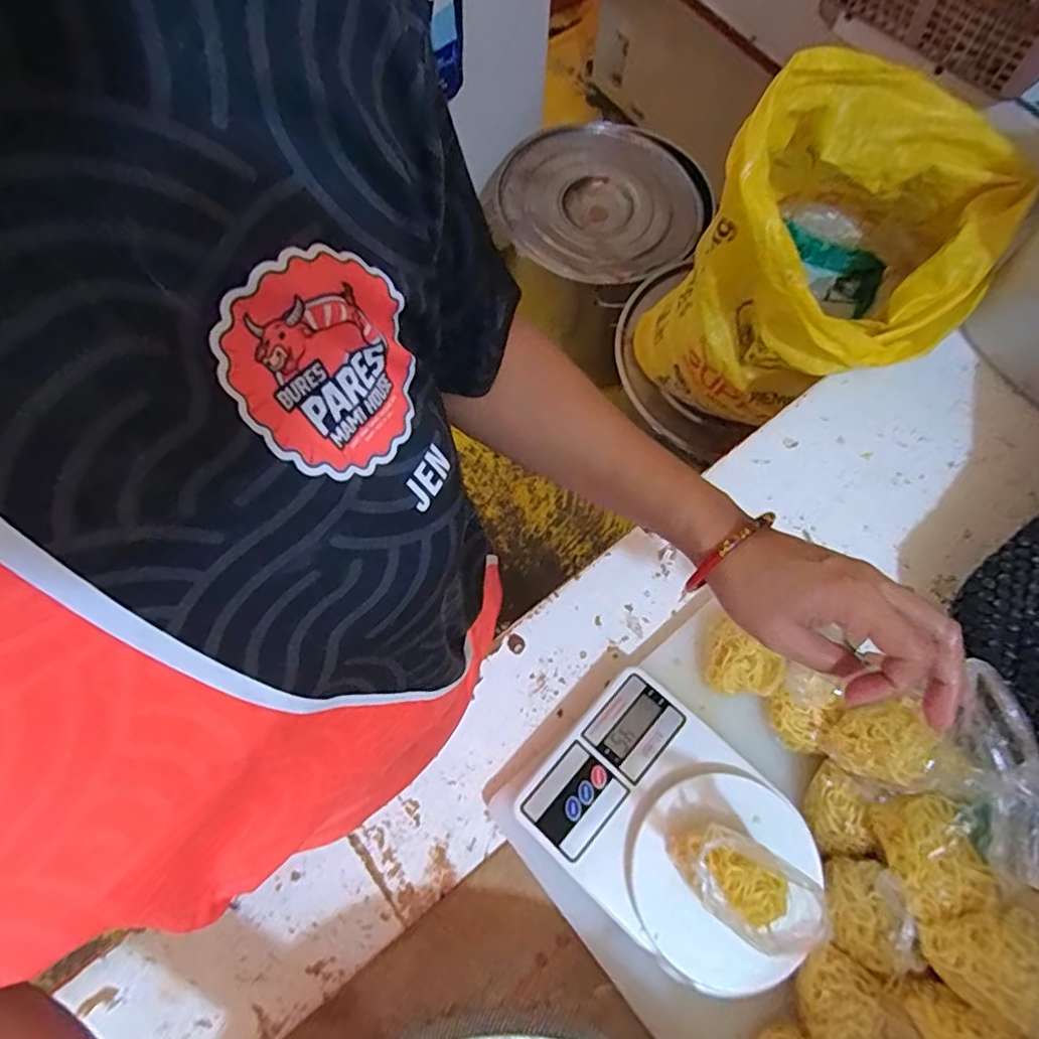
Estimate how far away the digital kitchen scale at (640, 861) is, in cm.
45.4
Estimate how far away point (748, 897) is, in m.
0.365
